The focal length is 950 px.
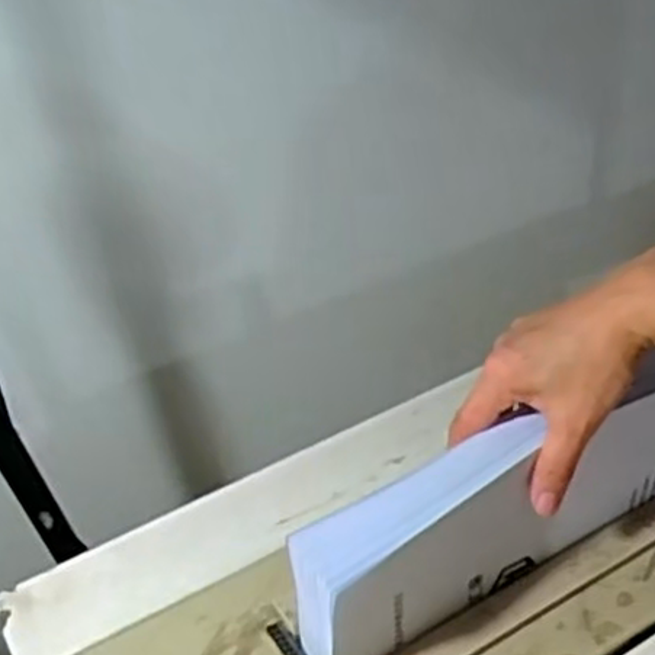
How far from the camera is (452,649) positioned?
0.526 metres

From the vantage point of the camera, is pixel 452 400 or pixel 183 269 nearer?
pixel 452 400

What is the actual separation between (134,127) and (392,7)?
34.1cm

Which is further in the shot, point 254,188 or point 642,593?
point 254,188

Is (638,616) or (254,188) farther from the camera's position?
(254,188)

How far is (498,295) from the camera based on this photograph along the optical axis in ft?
3.787

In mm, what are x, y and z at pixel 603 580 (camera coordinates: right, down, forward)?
(169, 155, 558)

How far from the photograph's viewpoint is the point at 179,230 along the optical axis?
96.5 cm

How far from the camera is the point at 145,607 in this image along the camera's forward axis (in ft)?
1.961

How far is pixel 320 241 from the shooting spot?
3.519 feet

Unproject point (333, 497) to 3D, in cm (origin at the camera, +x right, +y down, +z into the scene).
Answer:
(0.5, 12.0, 65.8)

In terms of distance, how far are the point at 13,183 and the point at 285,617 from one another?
48.6cm

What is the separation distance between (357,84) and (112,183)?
0.340 m

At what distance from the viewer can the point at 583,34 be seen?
1137 millimetres

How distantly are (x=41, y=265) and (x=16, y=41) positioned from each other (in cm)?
19.3

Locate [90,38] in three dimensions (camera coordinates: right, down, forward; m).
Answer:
(-0.202, -0.245, 0.868)

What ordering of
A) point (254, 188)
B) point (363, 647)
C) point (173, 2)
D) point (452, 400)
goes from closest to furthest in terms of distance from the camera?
point (363, 647), point (452, 400), point (173, 2), point (254, 188)

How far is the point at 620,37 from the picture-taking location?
114.5 cm

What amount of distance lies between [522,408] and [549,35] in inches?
29.22

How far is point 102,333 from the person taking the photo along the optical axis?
3.149ft

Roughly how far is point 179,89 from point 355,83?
9.76 inches

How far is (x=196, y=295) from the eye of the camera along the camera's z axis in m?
0.993

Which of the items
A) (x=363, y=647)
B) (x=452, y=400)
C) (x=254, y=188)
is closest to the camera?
(x=363, y=647)
